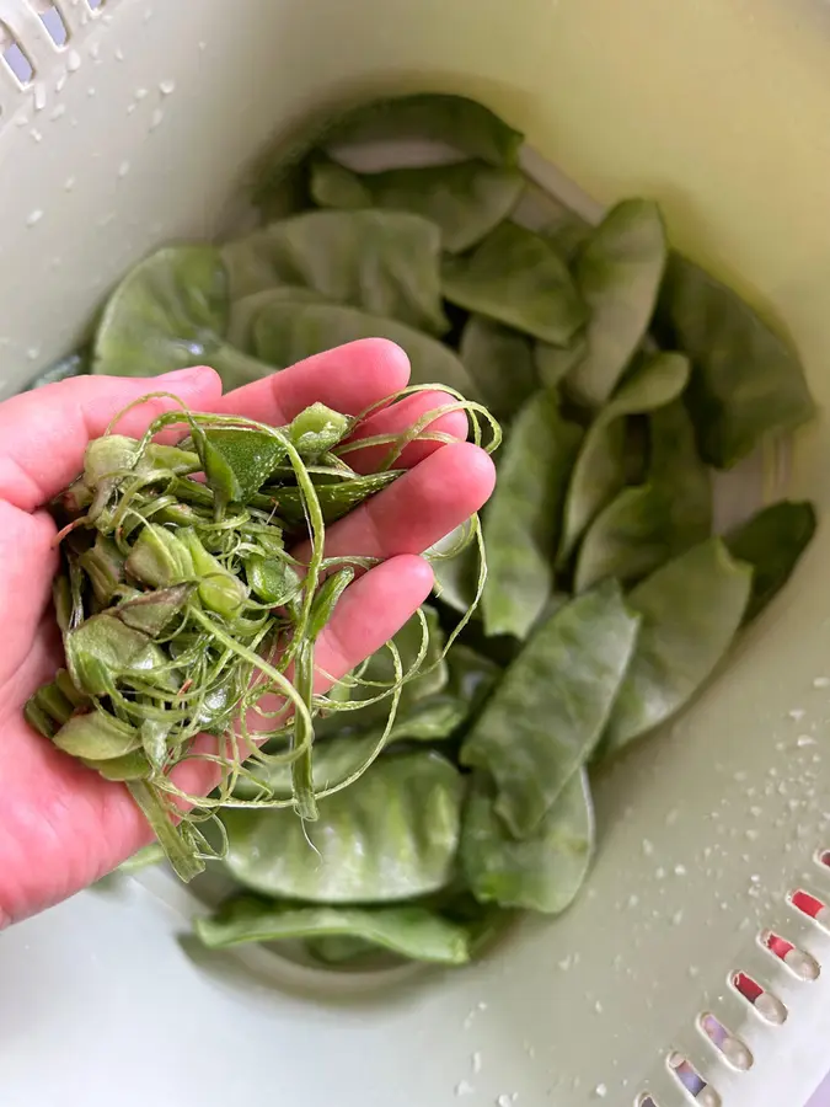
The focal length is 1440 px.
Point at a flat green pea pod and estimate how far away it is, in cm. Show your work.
Location: (338, 924)
Opposite edges: (196, 919), (466, 936)
Size in the image = √((466 − 196)² + (936 − 919)²) = 271 px
Actual size ≈ 8.5 cm
Depth = focal length × actual size / size in the image = 1440 × 8.5 / 271 = 45.2 cm
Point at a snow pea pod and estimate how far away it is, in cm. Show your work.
Location: (553, 704)
Opposite edges: (499, 814), (615, 583)
Size in the image = √((615 − 499)² + (814 − 583)²) = 258 px
Actual size ≈ 8.4 cm
Depth = focal length × actual size / size in the image = 1440 × 8.4 / 258 = 46.9 cm
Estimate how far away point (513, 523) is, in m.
0.484
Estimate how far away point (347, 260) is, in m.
0.512
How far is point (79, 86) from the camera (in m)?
0.427
